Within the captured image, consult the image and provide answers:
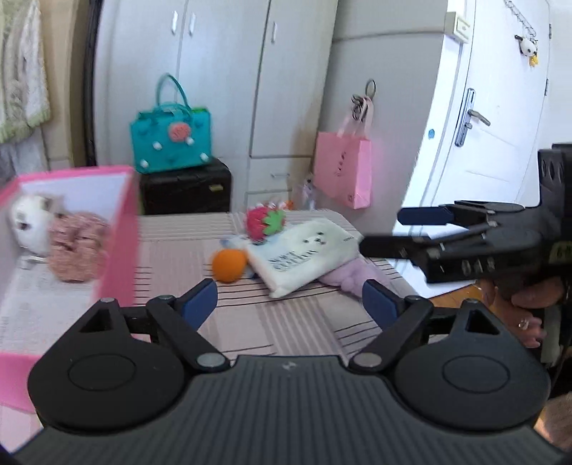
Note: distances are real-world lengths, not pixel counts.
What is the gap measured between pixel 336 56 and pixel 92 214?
49.07 inches

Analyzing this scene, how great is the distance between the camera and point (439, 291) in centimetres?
125.9

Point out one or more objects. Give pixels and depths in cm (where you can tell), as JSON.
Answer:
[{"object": "black suitcase", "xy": [186, 190], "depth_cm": 91.3}, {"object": "teal bag", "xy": [172, 138], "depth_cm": 82.7}, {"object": "white plush cat", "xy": [30, 222]}, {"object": "pink box", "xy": [120, 229], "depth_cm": 22.2}, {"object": "pink paper bag", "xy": [343, 172], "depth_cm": 101.2}, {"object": "strawberry plush", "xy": [263, 222], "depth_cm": 37.1}]

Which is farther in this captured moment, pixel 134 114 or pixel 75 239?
pixel 134 114

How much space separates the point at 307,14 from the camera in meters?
0.94

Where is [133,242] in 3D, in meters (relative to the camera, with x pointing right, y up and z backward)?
(-0.197, -0.028, -0.300)

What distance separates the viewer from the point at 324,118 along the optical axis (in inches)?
49.08

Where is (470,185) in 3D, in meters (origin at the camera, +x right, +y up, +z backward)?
(0.750, 0.145, -0.906)

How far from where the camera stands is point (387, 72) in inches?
32.72

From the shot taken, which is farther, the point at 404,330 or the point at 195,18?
the point at 195,18

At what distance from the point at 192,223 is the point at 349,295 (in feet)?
0.88

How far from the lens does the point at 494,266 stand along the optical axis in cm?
11.4

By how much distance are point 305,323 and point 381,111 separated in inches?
34.03

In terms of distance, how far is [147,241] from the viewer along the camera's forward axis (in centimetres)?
35.4

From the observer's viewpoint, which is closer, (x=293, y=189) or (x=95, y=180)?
(x=95, y=180)

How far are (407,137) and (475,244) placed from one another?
77.9 cm

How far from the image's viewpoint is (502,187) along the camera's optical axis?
100.5cm

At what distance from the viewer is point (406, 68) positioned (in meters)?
0.74
